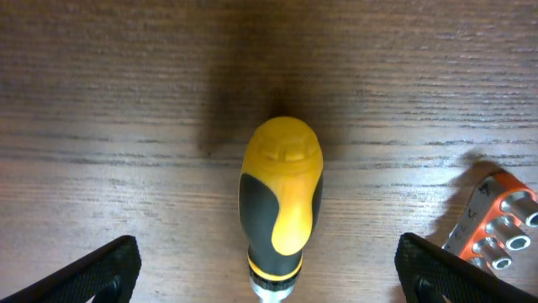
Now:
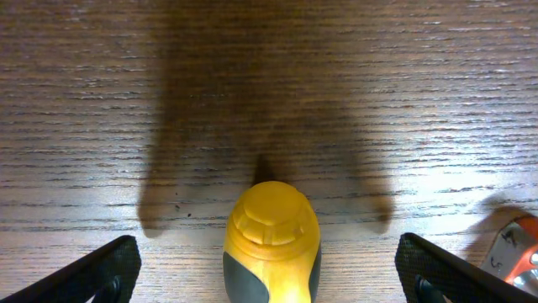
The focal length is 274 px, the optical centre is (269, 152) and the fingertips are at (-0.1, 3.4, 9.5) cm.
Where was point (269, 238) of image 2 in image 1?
[283, 155]
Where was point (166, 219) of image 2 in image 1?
[188, 157]
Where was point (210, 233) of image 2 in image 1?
[226, 173]
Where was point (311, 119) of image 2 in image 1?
[321, 69]
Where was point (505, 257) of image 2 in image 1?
[480, 207]
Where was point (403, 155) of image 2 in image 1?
[397, 107]
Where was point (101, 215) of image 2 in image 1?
[132, 150]
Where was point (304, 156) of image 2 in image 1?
[313, 103]
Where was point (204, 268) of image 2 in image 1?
[217, 208]
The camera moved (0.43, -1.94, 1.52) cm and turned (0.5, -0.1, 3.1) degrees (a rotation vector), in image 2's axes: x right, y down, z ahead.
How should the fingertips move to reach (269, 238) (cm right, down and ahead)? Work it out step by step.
Match in image 1: (283, 155)
Lens distortion: small
With the camera's turn undone = (283, 155) rotated by (-0.5, 0.1, -3.1) degrees = (284, 157)
Shift in y = 157 - 238 = -81 px
Pixels from centre = 157 - 152 = 5 px
Depth = (focal length * move down - pixels from centre * move ahead) / shift = (274 * (-1.94) - 5 * 1.52) / (-81) = (-531.56 - 7.6) / (-81) = -539.16 / (-81) = 6.7 cm
Right of the camera = (x - centre x) * depth / focal length = (269 - 269) * 6.7 / 274 = 0.0 cm
Down from the camera = (y - centre y) * depth / focal length = (238 - 152) * 6.7 / 274 = 2.1 cm
Offset = (right, down, depth) - fingertips = (0.0, 2.1, 6.7) - (-0.1, 3.4, 9.5) = (0.1, -1.3, -2.8) cm
Between the fingers? no
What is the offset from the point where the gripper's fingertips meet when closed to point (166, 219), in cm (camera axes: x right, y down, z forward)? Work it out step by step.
Match in image 1: (188, 157)
Lens distortion: small
With the camera's turn undone = (188, 157) rotated by (-0.5, 0.1, -3.1) degrees = (189, 164)
Shift in y = 164 - 219 = -55 px
Pixels from centre = 164 - 152 = 12 px
Depth = (focal length * move down - pixels from centre * move ahead) / shift = (274 * (-1.94) - 12 * 1.52) / (-55) = (-531.56 - 18.24) / (-55) = -549.8 / (-55) = 10.0 cm
Right of the camera = (x - centre x) * depth / focal length = (166 - 269) * 10.0 / 274 = -3.8 cm
Down from the camera = (y - centre y) * depth / focal length = (219 - 152) * 10.0 / 274 = 2.4 cm
Offset = (right, down, depth) - fingertips = (-3.8, 2.4, 10.0) - (-0.1, 3.4, 9.5) = (-3.7, -1.0, 0.5) cm
Between the fingers? maybe
